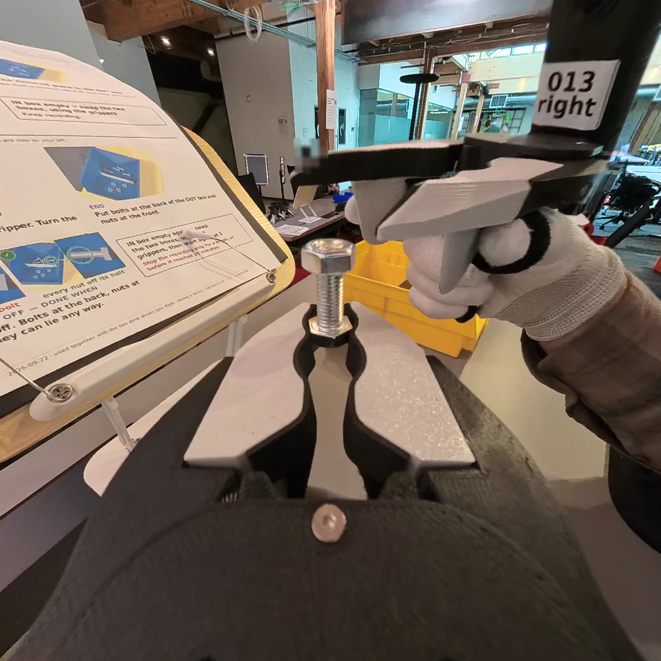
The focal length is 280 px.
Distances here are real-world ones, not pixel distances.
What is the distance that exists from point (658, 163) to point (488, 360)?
7000 millimetres

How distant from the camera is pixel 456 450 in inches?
2.55

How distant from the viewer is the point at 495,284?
0.194m

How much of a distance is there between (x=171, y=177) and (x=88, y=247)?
12.1 cm

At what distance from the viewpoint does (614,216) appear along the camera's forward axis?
13.493 ft

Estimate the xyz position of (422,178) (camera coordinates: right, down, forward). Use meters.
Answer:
(0.058, -0.096, 0.175)

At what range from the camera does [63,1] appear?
286.7cm

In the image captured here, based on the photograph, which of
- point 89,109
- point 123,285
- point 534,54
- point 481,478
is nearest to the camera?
point 481,478

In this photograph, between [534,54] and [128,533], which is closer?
[128,533]

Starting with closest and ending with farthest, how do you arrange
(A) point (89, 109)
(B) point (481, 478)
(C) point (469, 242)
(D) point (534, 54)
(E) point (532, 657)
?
1. (E) point (532, 657)
2. (B) point (481, 478)
3. (C) point (469, 242)
4. (A) point (89, 109)
5. (D) point (534, 54)

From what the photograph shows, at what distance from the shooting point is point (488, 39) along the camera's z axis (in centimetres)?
431.8

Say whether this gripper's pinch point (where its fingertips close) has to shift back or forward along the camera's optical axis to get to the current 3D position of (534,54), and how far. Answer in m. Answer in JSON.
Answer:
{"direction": "forward", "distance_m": 4.742}

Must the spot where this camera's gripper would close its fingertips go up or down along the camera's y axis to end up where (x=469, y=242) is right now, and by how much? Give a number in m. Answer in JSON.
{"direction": "up", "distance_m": 0.031}

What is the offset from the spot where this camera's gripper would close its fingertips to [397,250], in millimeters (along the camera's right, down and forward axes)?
(151, -172, 486)

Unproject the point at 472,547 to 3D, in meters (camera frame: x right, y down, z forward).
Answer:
(0.024, 0.036, 0.046)

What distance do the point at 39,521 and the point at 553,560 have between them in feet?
1.368

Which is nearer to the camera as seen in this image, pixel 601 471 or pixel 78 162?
pixel 78 162

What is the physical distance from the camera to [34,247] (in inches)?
7.88

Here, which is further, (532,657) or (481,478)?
(481,478)

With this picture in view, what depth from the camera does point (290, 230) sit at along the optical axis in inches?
98.67

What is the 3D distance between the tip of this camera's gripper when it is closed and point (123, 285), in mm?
189

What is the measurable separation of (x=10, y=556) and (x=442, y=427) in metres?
0.402

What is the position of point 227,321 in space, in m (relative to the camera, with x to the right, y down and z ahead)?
(-0.100, -0.009, 0.269)

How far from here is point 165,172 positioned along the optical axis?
0.289 m

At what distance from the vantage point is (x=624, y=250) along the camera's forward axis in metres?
4.037

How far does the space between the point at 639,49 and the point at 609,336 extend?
0.550 ft

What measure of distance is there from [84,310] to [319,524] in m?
0.240
